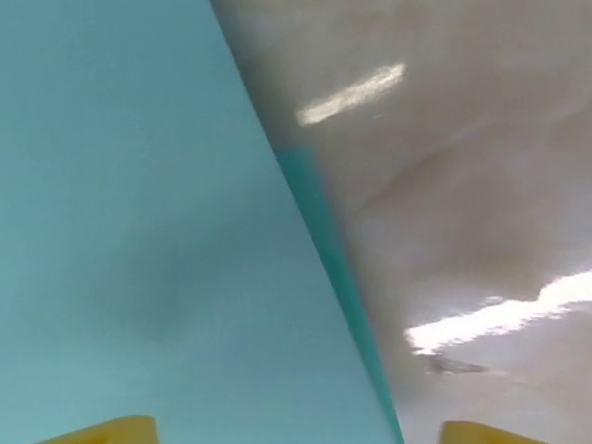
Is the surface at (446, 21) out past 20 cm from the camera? no
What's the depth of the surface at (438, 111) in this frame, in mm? 110 mm
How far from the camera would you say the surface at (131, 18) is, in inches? 4.6 in
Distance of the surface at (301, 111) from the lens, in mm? 117 mm
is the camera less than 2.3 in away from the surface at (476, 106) no
